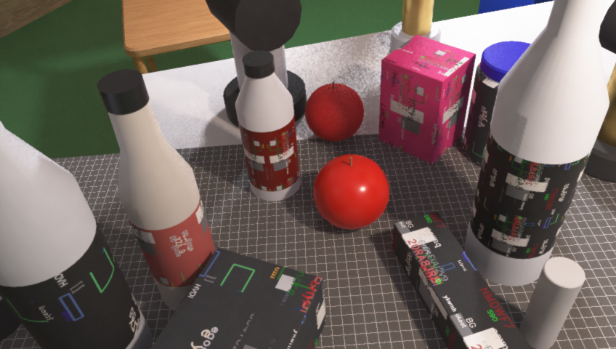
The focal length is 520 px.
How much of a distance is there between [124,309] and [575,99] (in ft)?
1.183

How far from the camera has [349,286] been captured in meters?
0.495

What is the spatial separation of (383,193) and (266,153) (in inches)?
4.94

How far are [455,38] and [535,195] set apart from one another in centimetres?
48.3

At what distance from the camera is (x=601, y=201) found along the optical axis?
55.4cm

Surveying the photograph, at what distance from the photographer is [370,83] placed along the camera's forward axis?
0.747 meters

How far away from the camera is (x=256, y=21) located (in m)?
0.579

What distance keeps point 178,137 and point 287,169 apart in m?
0.196

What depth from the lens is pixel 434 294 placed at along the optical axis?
440 mm

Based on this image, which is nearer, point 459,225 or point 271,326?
point 271,326

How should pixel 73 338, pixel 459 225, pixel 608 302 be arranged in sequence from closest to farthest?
pixel 73 338 < pixel 608 302 < pixel 459 225

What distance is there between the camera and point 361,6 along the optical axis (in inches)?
100.82

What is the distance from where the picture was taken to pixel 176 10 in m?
1.582

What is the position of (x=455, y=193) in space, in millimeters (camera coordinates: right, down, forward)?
(162, 21, 575)

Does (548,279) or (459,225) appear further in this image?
(459,225)

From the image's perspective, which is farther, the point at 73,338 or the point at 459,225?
the point at 459,225

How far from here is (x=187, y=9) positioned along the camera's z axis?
1.585m

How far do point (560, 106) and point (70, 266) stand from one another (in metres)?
0.342

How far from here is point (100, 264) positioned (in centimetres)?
36.7

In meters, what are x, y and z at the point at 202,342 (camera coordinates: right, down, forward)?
(-0.078, 0.124, 0.388)

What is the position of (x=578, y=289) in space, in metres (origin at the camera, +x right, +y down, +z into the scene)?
(0.197, 0.083, 0.381)

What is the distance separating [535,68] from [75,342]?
1.241ft

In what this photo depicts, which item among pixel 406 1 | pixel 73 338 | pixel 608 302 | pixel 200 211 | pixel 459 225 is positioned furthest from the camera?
pixel 406 1
